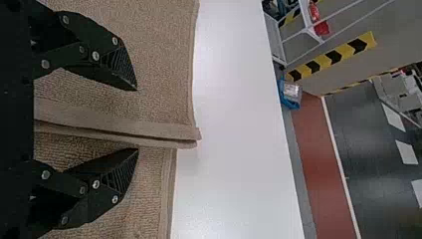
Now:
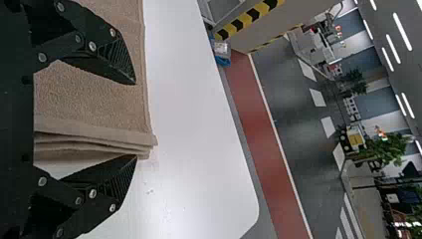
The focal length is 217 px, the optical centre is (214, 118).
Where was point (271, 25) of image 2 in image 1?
[354, 69]
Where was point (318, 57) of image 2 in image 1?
[411, 103]
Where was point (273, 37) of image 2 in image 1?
[355, 81]
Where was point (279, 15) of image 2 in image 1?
[366, 58]
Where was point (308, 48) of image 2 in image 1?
[396, 92]
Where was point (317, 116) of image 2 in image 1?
[406, 175]
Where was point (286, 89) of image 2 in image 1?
[364, 139]
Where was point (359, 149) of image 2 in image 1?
out of view
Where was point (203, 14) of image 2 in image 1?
[275, 54]
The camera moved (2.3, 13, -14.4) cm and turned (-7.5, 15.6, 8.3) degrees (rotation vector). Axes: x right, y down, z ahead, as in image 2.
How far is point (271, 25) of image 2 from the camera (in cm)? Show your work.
Same point in image 1: (354, 69)
Lens distortion: small
With the camera's turn undone = (354, 69) rotated by (7.5, -15.6, -8.3) degrees = (276, 31)
Parallax in y = 31 - 25 = 6 px, too small to triangulate
Depth by eye ≈ 241.8 cm
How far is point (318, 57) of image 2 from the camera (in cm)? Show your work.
Same point in image 1: (411, 103)
Lens distortion: small
With the camera's turn undone = (411, 103) rotated by (7.5, -15.6, -8.3) degrees = (321, 59)
Parallax in x = 321 - 318 = 3 px, too small to triangulate
Depth by eye ≈ 770.6 cm
